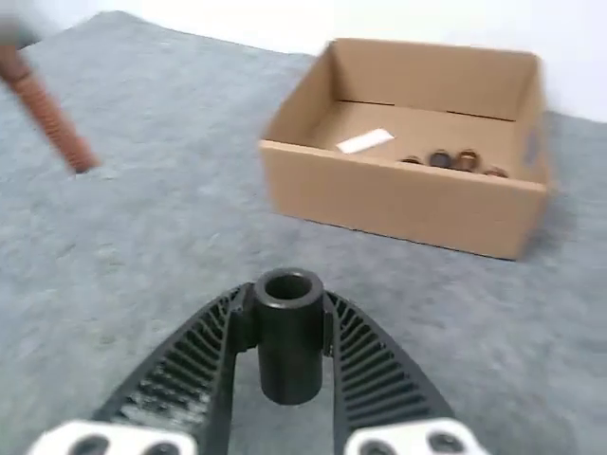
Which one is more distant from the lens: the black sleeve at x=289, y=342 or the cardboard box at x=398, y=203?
I'd go with the cardboard box.

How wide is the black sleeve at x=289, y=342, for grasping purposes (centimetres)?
It's about 2.2 cm across.

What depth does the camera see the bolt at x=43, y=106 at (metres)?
Approximately 0.115 m.

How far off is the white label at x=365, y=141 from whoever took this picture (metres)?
Estimated at 0.407 m.

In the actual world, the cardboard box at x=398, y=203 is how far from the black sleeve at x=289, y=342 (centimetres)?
About 19.2 cm, straight-line.

